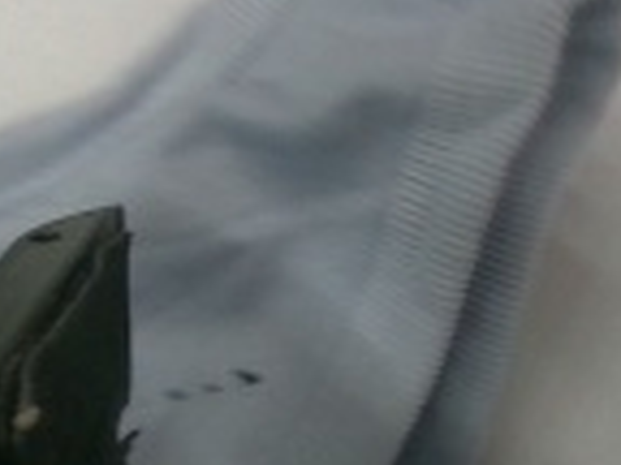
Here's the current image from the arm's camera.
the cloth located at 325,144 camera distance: 0.14 meters
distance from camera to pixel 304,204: 0.14 meters
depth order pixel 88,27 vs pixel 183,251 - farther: pixel 88,27
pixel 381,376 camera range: 0.12 meters
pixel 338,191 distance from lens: 0.14 meters
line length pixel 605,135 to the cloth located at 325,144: 0.05 meters
